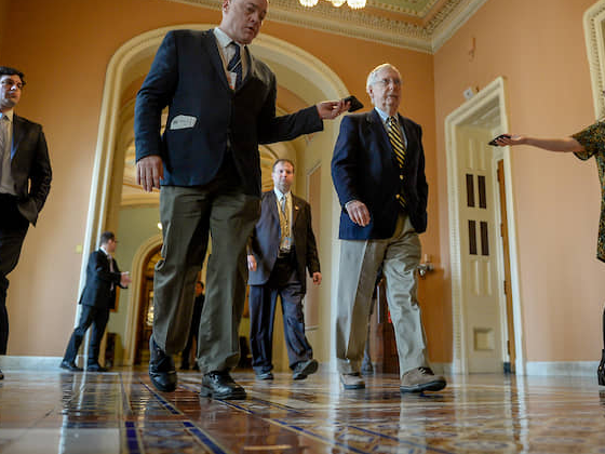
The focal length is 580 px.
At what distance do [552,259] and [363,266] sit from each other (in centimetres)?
285

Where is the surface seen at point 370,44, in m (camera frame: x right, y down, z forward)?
(0.80, -2.15, 6.69)

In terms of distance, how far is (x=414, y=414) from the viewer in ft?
3.69

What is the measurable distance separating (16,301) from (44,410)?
4.45 meters

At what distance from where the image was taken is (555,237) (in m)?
4.50

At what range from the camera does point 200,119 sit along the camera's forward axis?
183 cm

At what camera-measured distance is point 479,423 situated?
3.08ft

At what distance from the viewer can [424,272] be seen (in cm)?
604

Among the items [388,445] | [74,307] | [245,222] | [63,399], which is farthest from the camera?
[74,307]

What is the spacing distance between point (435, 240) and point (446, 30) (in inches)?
96.5

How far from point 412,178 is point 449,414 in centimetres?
138

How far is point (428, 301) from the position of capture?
6.07m

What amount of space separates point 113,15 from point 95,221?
217cm

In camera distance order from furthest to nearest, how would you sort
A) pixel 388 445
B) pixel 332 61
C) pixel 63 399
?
1. pixel 332 61
2. pixel 63 399
3. pixel 388 445

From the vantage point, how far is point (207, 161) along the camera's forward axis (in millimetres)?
1792

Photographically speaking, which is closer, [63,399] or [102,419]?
[102,419]

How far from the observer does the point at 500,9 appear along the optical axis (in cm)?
546

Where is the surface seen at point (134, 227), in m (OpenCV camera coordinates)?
(-4.33, 0.00, 15.37)

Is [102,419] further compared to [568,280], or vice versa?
[568,280]

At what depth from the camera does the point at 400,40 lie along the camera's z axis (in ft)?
22.1

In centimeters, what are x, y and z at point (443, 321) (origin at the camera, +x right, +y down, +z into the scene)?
(148, 99, 599)

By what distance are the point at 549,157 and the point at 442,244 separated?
181 cm

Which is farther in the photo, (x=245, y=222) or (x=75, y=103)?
(x=75, y=103)
